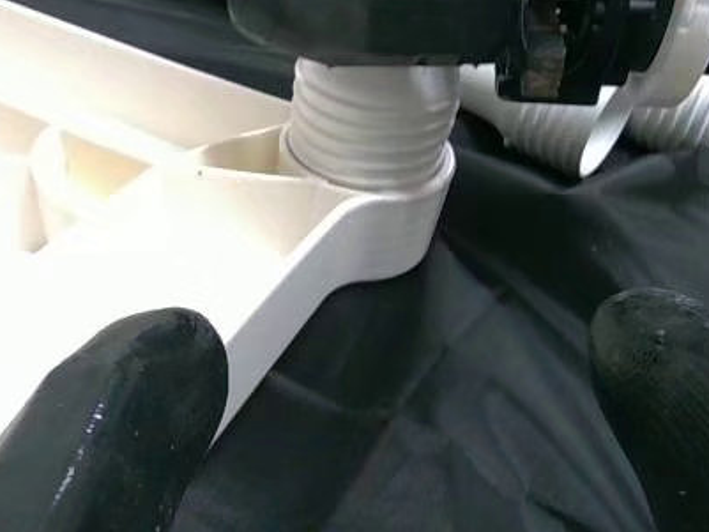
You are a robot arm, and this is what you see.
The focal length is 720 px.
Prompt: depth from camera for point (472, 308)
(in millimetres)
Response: 217

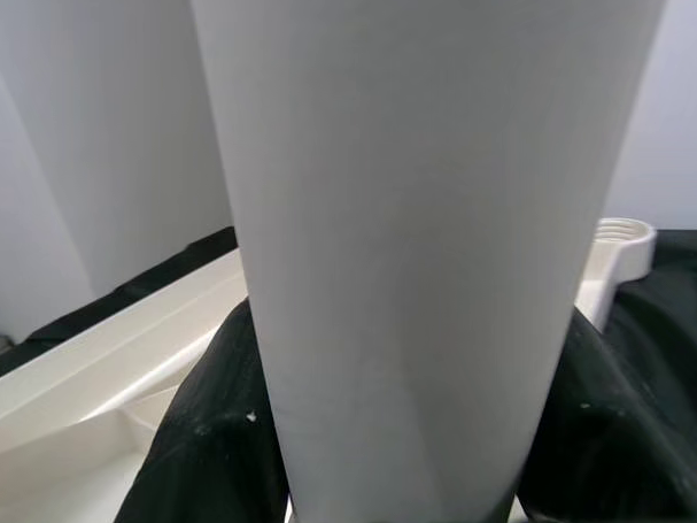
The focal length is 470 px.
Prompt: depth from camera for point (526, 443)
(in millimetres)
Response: 60

